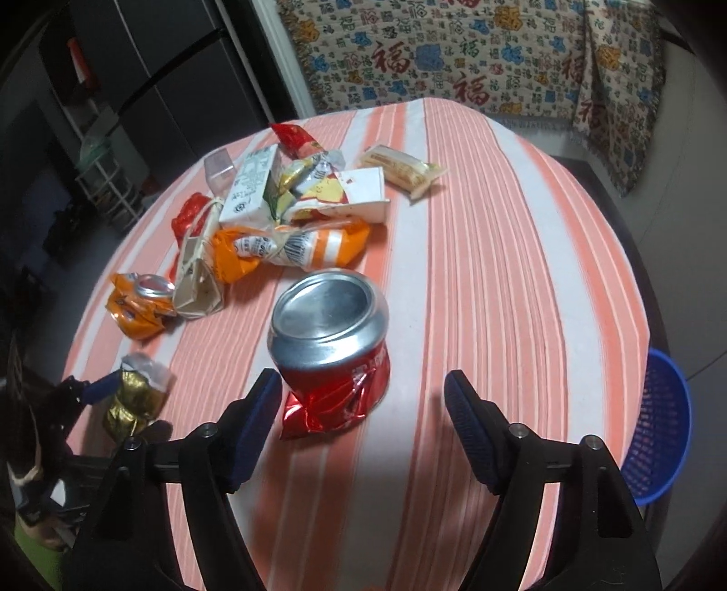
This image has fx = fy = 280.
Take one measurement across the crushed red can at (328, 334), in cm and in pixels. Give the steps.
Real span: about 7.5 cm
Edge pixels: (321, 270), (340, 431)
Apparent span = sqrt((340 - 321)^2 + (431 - 270)^2) = 162 px
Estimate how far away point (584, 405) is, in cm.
10.2
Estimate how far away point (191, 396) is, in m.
0.163
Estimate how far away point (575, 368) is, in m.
0.114
